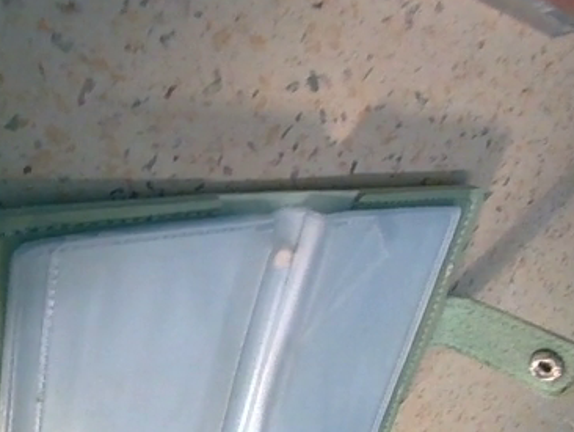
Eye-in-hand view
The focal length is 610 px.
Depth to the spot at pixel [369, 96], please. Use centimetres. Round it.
15 centimetres.
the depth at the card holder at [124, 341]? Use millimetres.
121 millimetres.
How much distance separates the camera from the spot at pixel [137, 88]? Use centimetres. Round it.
11 centimetres.
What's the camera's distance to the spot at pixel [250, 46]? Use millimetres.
125 millimetres.
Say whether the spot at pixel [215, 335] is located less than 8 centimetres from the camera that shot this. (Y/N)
N.
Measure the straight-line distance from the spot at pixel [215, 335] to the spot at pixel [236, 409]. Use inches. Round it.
1 inch.
